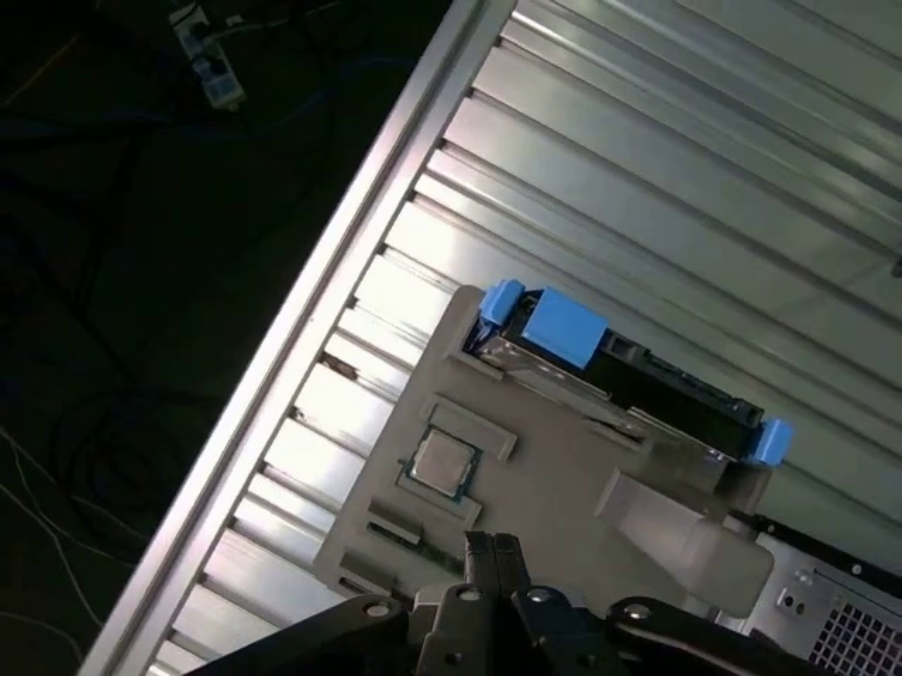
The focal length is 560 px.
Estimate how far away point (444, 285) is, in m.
0.363
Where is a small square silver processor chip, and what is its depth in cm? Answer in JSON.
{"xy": [443, 461], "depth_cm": 34.1}
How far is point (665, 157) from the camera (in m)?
0.368
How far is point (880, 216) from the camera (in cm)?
37.0
